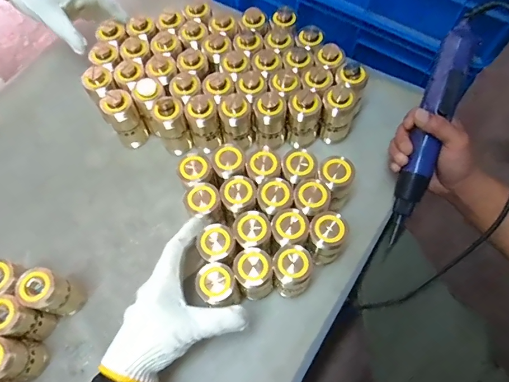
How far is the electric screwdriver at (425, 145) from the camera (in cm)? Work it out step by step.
Edges: (468, 23), (387, 250)
True size parallel to the image plane ≈ 28.9 cm
Size in the image = √((468 - 387)² + (250 - 23)²) = 241 px
Focal length ≈ 370 px
Depth = focal length · true size / size in the image = 370 · 28.9 / 241 = 44.4 cm
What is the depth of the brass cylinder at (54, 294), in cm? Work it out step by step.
Edges: (17, 280), (84, 302)
True size parallel to the image plane ≈ 7.9 cm
Size in the image = √((84 - 17)² + (302 - 280)²) = 71 px
Depth = focal length · true size / size in the image = 370 · 7.9 / 71 = 41.2 cm
